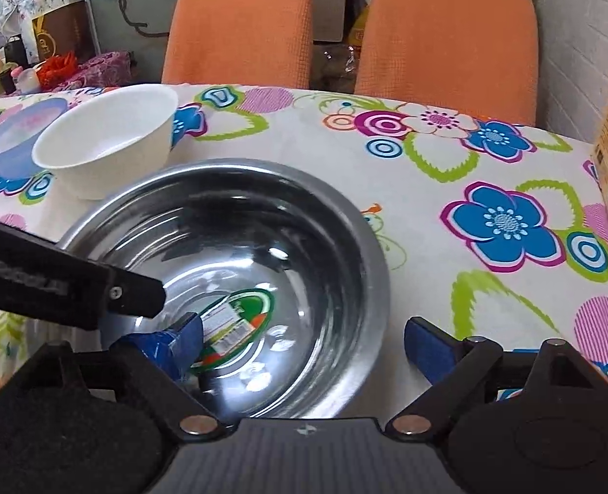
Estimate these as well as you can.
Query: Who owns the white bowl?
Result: I can't tell from the photo who owns it.
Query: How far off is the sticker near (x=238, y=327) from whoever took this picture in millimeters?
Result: 165 mm
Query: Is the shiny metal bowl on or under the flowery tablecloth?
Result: On
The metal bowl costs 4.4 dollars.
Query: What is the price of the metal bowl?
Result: 4.4 dollars
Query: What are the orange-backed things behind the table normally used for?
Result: Sitting on
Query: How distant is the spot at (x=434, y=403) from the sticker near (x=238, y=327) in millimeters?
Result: 116 mm
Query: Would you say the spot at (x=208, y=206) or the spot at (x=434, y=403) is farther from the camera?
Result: The spot at (x=208, y=206)
